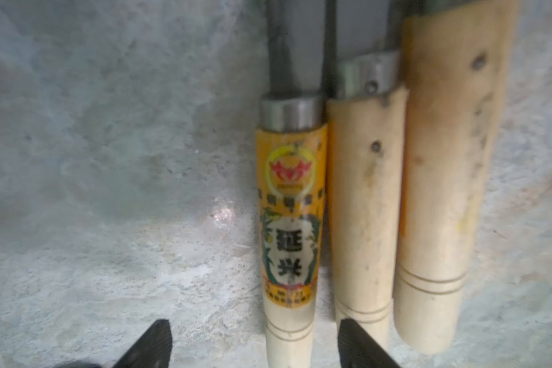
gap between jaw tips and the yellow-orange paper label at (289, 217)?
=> 54 mm
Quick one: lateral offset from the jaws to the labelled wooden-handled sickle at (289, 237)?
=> right by 11 mm
